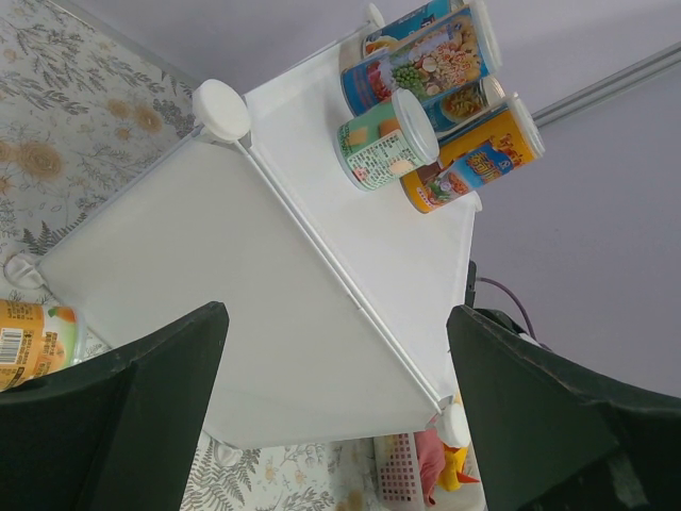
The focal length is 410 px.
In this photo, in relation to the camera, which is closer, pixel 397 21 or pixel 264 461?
pixel 397 21

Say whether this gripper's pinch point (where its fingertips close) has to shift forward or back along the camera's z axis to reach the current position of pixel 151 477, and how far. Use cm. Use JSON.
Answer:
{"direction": "back", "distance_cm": 5.3}

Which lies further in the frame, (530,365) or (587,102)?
(587,102)

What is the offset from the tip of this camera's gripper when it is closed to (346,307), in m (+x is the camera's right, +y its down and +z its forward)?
(0.006, 0.015, 0.150)

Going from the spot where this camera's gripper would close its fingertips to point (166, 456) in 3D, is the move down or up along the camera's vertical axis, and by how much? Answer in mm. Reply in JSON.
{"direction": "down", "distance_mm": 31}

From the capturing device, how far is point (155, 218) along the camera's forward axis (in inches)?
11.93

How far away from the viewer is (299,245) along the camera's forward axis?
0.918ft

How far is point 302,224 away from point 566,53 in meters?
0.816

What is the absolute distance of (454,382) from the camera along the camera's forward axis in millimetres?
371

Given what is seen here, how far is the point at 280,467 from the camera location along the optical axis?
57.1cm

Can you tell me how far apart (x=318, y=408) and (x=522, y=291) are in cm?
63.7

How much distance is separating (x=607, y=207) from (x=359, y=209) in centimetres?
69.3

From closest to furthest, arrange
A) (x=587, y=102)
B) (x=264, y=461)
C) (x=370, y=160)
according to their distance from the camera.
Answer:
(x=370, y=160)
(x=264, y=461)
(x=587, y=102)

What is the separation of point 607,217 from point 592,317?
20.2 centimetres

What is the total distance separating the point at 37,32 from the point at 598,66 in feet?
3.238

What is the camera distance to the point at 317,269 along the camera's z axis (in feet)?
0.941

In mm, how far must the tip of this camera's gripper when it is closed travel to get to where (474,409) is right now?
57

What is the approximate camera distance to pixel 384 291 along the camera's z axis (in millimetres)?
334

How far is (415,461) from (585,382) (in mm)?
653

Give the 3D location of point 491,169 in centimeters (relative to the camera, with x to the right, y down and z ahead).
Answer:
(15.4, -9.6, 43.0)

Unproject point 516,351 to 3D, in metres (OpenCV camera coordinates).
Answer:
(0.041, 0.021, 0.097)

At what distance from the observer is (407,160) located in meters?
0.345

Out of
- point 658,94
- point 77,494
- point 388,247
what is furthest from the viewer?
point 658,94

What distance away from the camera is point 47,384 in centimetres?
7.8

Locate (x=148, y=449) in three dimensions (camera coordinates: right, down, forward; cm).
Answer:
(-4.5, 4.4, 9.5)

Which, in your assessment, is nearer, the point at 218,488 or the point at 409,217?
the point at 409,217

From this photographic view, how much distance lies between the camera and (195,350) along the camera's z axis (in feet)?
0.402
